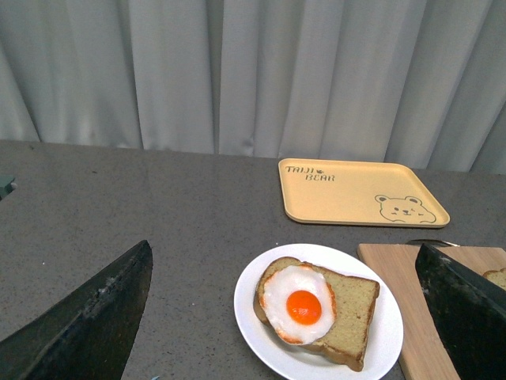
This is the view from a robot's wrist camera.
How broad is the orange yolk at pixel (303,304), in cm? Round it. Roughly 4 cm
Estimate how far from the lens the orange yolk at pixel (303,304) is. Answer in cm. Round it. Roughly 35 cm
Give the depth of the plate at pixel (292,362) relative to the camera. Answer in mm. Roughly 327 mm
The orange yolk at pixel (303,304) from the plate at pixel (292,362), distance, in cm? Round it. Roughly 6 cm
